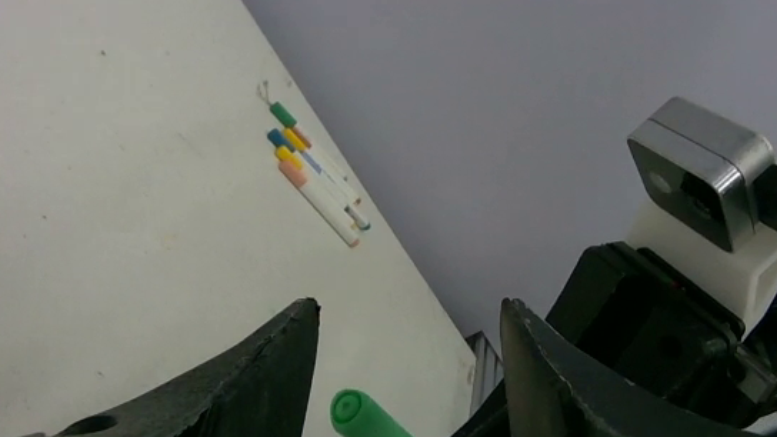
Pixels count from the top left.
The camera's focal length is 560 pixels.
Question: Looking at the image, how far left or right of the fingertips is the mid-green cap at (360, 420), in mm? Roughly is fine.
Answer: left 15 mm

